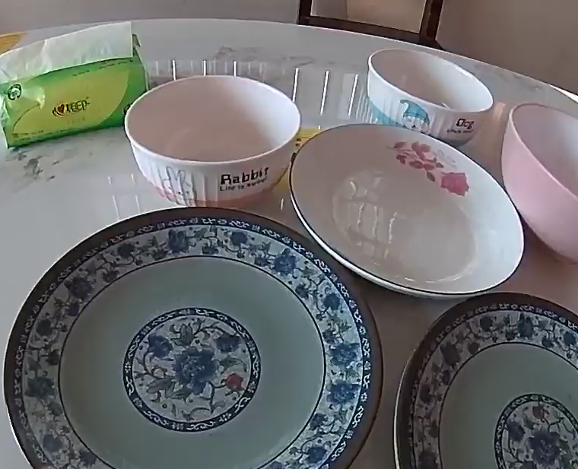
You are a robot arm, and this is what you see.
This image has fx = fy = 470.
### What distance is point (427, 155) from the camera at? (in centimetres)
37.5 cm

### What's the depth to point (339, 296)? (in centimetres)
26.1 cm

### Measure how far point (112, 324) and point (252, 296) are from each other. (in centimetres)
8.3 cm

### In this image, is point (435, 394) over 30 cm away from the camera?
no

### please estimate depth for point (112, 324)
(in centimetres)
24.6 cm

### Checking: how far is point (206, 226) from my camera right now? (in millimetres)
289 mm

